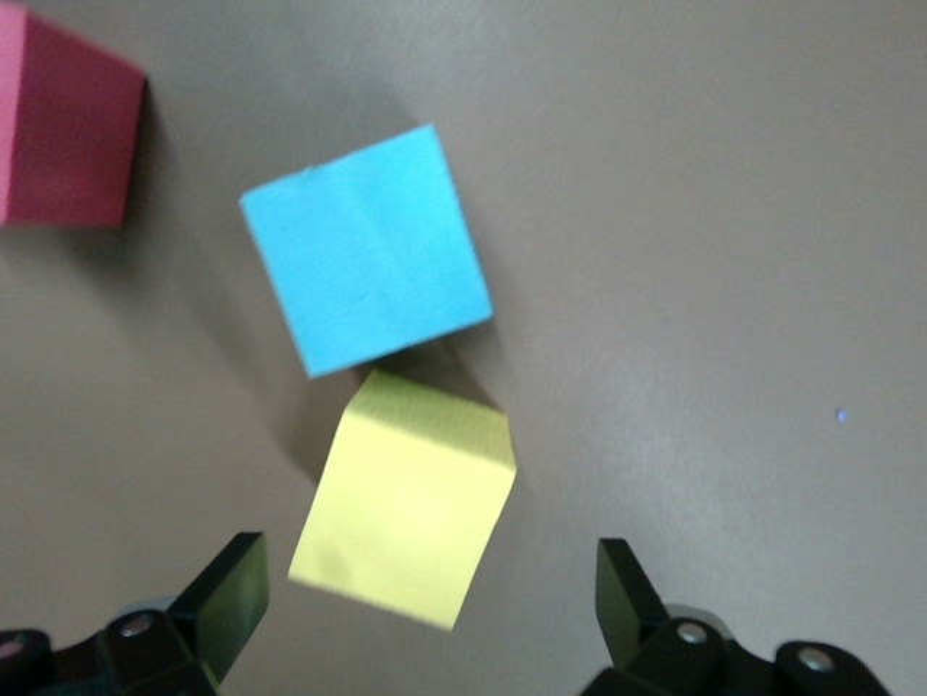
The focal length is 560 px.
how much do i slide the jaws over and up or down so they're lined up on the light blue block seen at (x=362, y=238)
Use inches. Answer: left by 0.8, up by 3.8
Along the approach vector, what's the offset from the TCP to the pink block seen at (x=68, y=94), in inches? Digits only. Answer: 1.0
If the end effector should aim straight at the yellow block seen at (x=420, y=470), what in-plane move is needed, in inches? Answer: left by 0.2, up by 0.9
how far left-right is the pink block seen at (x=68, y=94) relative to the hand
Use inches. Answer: left by 4.6
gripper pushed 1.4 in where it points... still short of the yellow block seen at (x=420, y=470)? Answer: Nope.
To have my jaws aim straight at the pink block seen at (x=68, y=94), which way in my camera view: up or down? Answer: up
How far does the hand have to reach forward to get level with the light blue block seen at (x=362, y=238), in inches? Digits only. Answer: 0.4
